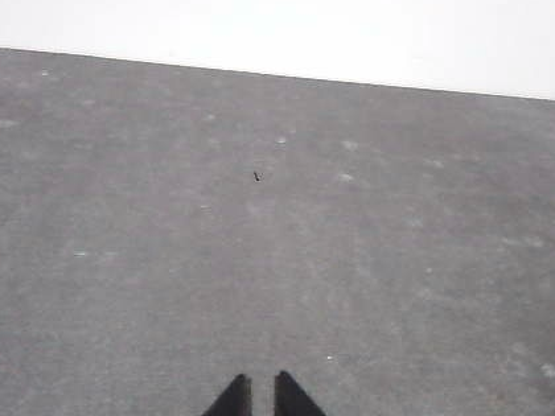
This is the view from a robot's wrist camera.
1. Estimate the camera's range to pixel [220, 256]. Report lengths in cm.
I'd estimate 37.9 cm.
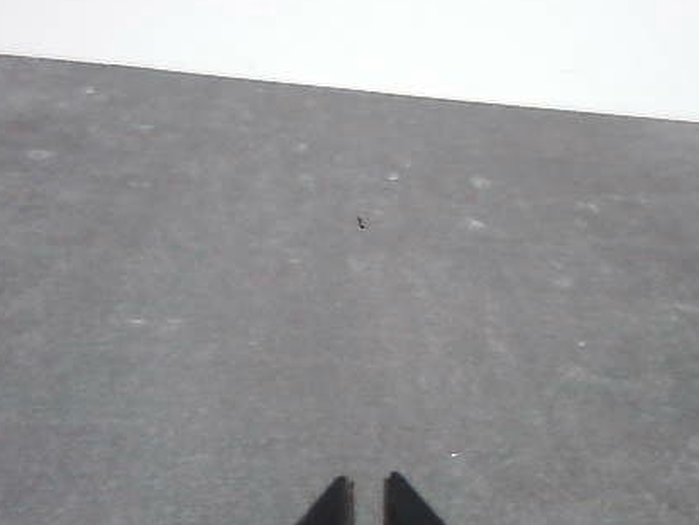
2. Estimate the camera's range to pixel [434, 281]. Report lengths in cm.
I'd estimate 43.1 cm.
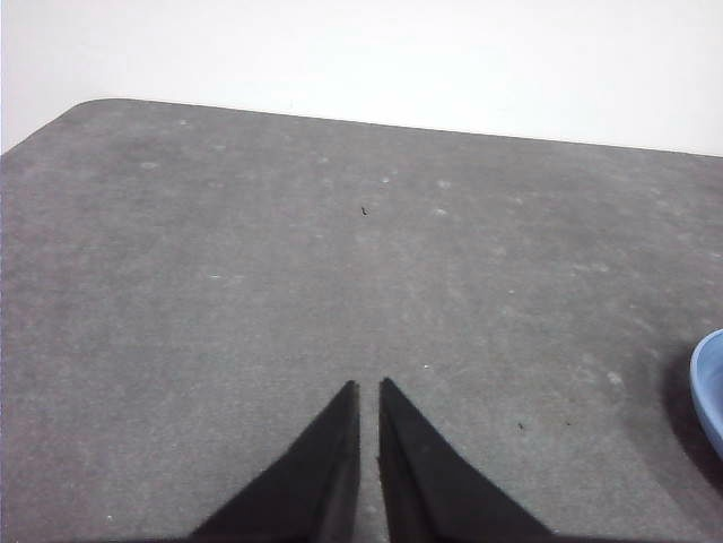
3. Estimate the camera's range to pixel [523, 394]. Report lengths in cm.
I'd estimate 30.2 cm.
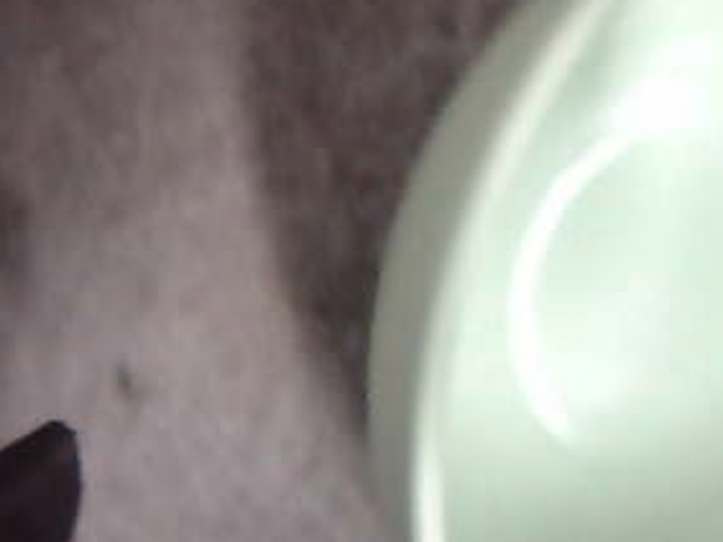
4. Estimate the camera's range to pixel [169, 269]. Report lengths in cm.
I'd estimate 16.0 cm.
